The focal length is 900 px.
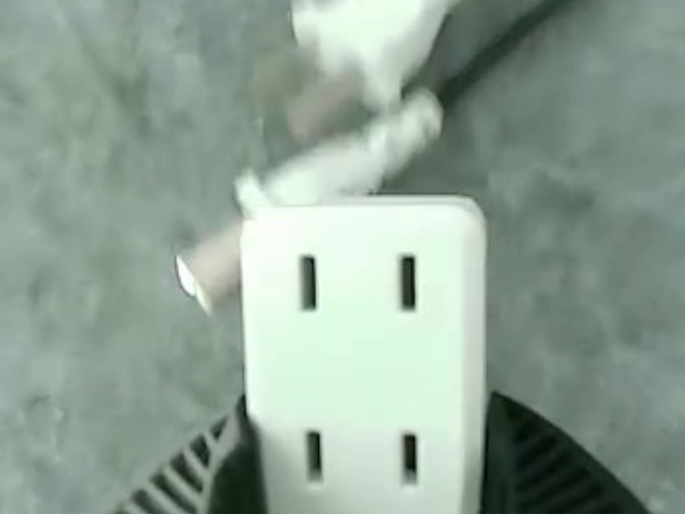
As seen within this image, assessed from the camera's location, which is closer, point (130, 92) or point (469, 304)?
point (469, 304)

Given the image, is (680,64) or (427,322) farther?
(680,64)

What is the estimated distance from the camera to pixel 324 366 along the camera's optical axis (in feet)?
0.37

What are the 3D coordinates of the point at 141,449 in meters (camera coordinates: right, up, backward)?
(-0.035, -0.034, -0.161)

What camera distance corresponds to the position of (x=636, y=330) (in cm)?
16.3

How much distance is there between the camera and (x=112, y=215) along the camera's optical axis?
15.7 cm

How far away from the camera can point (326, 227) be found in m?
0.11

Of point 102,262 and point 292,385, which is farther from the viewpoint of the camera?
point 102,262

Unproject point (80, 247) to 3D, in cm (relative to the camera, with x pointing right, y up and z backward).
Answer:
(-4.5, 0.2, -15.7)

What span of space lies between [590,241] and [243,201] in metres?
0.06

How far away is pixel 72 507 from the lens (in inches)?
6.33

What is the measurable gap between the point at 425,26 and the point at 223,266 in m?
0.05

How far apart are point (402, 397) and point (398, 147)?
5.1 cm

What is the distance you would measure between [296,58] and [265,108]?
1.0cm

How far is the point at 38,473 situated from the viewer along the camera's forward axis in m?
0.16

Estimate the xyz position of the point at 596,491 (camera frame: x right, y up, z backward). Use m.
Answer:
(0.030, -0.027, -0.105)

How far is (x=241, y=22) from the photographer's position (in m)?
0.15

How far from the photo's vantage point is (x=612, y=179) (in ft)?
0.53

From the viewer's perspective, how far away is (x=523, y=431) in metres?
0.12

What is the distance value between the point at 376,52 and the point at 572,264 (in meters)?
0.05

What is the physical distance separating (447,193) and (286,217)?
5.5 centimetres
